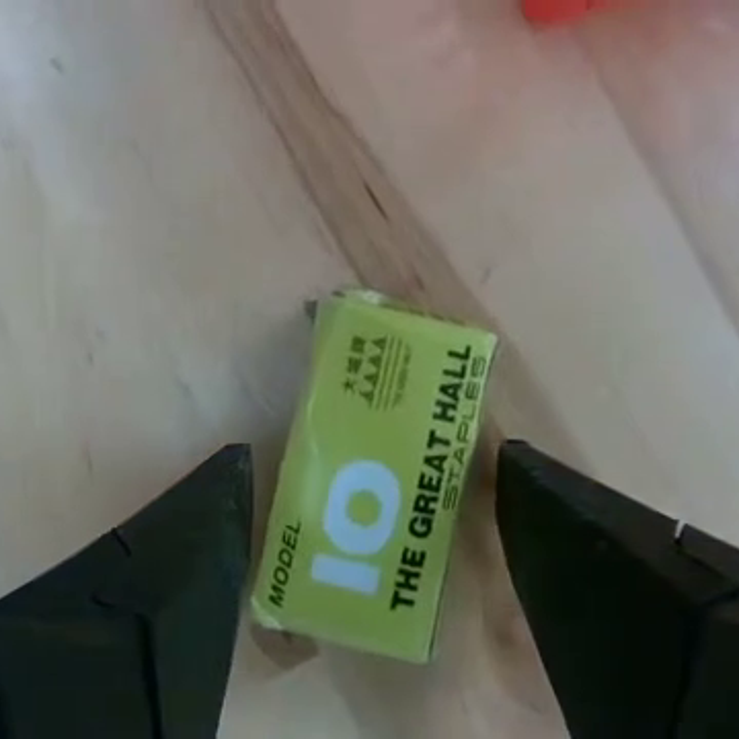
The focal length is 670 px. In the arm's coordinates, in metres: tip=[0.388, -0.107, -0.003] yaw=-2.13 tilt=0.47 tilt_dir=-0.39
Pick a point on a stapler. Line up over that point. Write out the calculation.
Stapler: pixel (380, 483)
Spot straight below the gripper: (389, 481)
Offset right in the image: about -0.001 m
Offset up in the image: about -0.001 m
Image right, in the arm's axes = (cos(yaw), sin(yaw)) = (cos(-2.13), sin(-2.13)) = (-0.531, -0.848)
Image up, in the arm's axes = (-sin(yaw), cos(yaw)) = (0.848, -0.531)
Move = offset right * image right + offset up * image up = -0.001 * (-0.531, -0.848) + (-0.001) * (0.848, -0.531) = (0.000, 0.001) m
Goal = tip + move = (0.388, -0.107) + (0.000, 0.001) = (0.388, -0.106) m
Length of the move = sqrt(0.000^2 + 0.001^2) = 0.001 m
Lined up already (within 0.02 m)? 0.001 < 0.02, so yes
